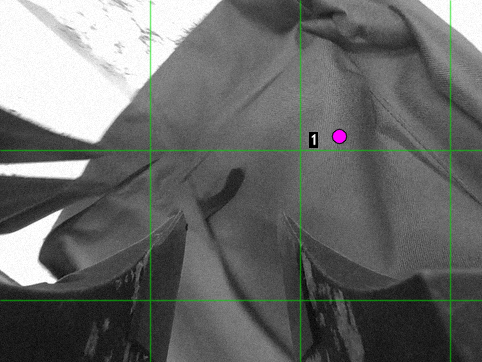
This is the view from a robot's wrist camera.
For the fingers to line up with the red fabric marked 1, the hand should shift 7 centimetres to the right.
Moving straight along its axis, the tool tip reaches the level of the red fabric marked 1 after 7 centimetres.
